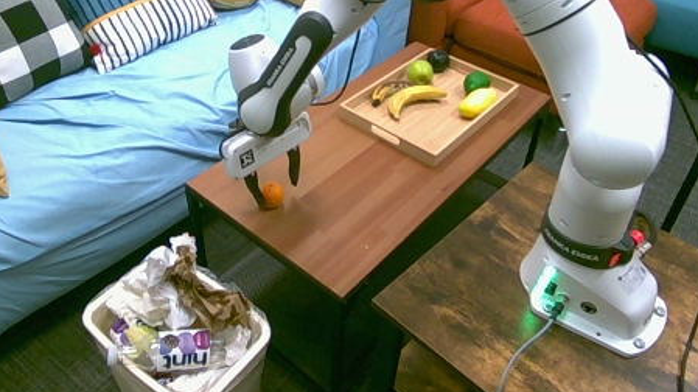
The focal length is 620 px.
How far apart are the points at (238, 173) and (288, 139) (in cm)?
12.7
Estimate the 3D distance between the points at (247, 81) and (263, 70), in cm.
3.4
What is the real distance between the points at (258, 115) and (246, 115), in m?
0.028
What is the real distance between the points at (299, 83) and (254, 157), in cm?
27.0
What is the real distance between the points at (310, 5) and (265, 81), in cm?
14.7
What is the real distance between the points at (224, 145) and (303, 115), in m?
0.177
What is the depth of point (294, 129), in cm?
123.9
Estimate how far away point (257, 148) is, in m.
1.192
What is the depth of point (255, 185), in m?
1.223
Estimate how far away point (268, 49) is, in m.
1.099
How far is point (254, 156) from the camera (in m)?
1.189
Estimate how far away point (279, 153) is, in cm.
122.9
